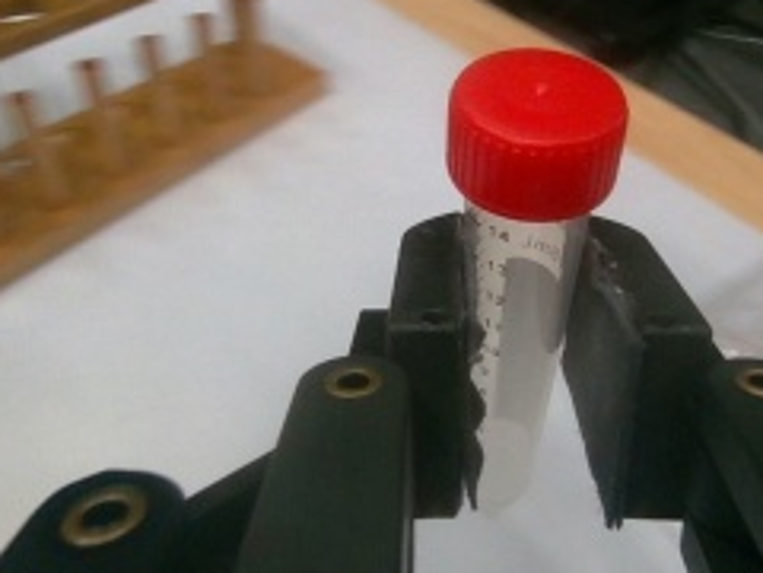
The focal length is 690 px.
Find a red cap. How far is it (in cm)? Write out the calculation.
Position in the image: (538, 119)
Edge pixels: (449, 135), (624, 135)
Size in the image = 624 - 449 = 175 px
Physical size ≈ 1.7 cm
Depth = focal length * physical size / size in the image = 690 * 1.7 / 175 = 6.7 cm
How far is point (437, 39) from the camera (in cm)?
47.5
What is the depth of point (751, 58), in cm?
180.3
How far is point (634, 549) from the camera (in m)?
0.236
